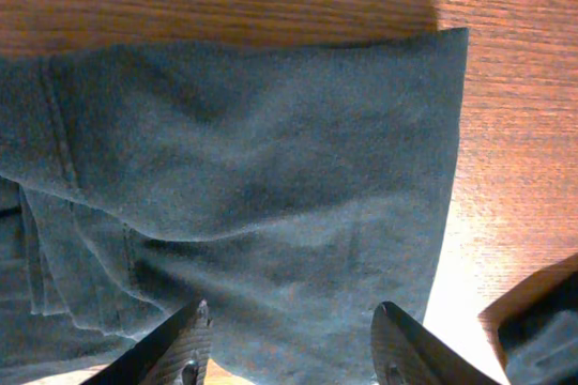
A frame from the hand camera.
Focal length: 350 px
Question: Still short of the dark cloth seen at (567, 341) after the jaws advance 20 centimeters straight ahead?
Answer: nope

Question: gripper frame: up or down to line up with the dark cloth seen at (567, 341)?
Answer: You'd move down.

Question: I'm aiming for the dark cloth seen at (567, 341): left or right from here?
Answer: The answer is right.

